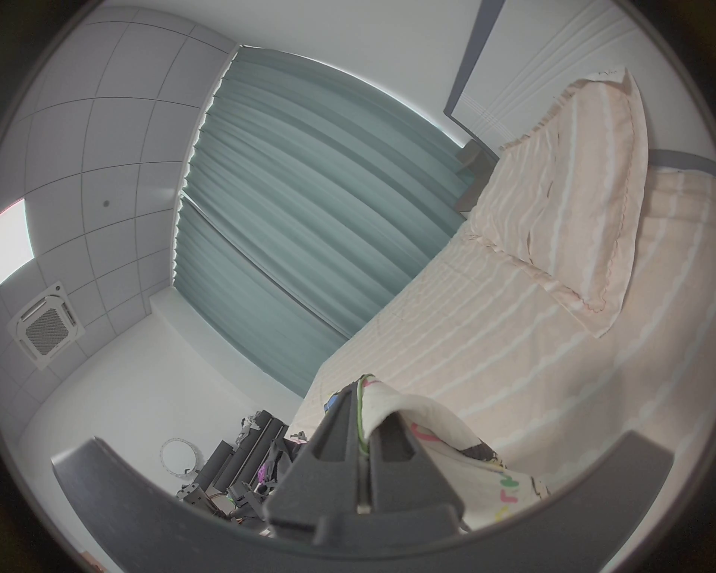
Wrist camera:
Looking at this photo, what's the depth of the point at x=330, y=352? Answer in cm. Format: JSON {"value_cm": 197.4}
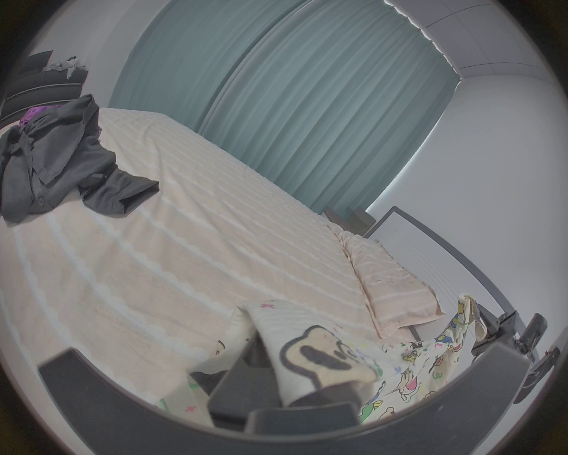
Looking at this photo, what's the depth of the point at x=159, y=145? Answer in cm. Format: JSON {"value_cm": 44.9}
